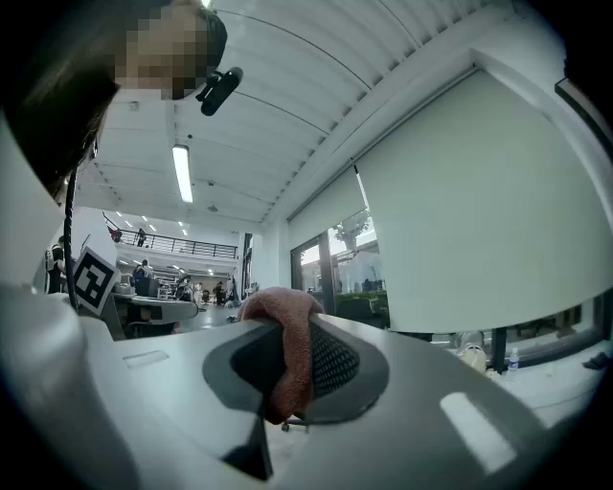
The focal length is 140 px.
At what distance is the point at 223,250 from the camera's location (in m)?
4.999

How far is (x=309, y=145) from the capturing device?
1.775 meters

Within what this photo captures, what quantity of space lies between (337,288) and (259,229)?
8.900 feet

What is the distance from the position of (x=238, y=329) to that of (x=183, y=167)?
219.7 cm

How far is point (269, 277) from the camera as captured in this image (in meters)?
2.939

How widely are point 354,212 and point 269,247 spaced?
214.3 cm

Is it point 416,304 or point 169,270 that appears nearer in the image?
point 416,304

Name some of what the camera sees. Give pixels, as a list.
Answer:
- cloth (285, 355)

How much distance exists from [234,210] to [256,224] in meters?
0.753

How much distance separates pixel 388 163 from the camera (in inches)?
46.63

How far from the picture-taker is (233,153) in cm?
175.3

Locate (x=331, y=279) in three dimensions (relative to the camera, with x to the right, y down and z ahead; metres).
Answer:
(0.391, 0.518, 1.882)

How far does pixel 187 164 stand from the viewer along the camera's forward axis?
135.7 cm

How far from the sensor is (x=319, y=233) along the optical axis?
6.669 feet

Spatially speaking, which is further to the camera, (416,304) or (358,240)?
(358,240)

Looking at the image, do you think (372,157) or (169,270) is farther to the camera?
(169,270)

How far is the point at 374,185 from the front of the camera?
1.314 meters

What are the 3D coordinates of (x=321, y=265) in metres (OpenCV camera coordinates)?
(0.257, 0.335, 1.967)
